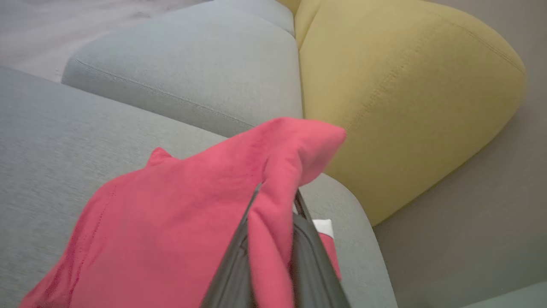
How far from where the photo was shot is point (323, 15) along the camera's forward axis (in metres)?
0.976

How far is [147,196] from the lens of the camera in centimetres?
13.0

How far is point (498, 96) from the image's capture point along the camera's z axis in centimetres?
34.2

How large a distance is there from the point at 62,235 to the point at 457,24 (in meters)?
0.563

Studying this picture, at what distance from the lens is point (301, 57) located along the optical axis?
1088 mm

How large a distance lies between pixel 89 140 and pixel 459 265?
2.221 ft

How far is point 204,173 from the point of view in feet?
0.372

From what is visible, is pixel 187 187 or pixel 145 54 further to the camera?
pixel 145 54

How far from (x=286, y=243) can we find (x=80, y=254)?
157 mm

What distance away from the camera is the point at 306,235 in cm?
7.1

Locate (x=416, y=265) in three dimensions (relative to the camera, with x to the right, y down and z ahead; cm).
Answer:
(35.2, 23.5, 50.9)

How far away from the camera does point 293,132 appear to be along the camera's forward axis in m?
0.108

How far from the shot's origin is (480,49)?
314 millimetres

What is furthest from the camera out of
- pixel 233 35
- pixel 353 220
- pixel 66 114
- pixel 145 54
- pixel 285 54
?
pixel 285 54

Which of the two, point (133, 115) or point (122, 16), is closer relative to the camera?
point (133, 115)

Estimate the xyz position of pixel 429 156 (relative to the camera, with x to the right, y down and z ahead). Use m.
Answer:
(0.320, -0.030, 0.427)

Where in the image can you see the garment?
[171, 222]

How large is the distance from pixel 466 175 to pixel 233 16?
1.056 metres
